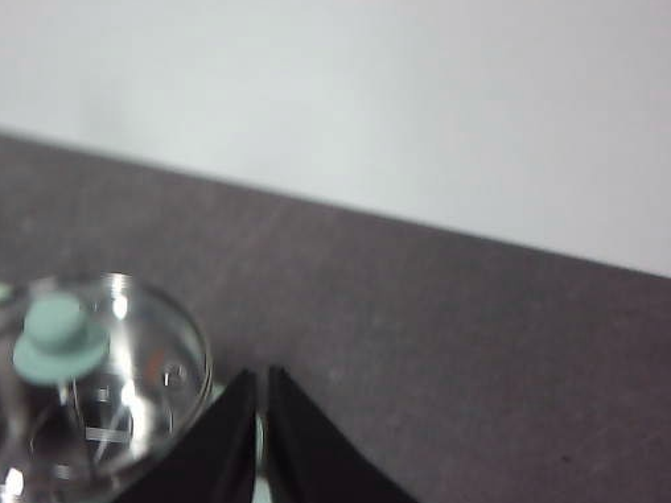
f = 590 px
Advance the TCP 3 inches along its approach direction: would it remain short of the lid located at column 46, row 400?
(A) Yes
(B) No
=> (A)
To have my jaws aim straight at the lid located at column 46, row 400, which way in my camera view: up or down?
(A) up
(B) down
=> (B)
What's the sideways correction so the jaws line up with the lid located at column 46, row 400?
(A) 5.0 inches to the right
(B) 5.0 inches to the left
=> (B)
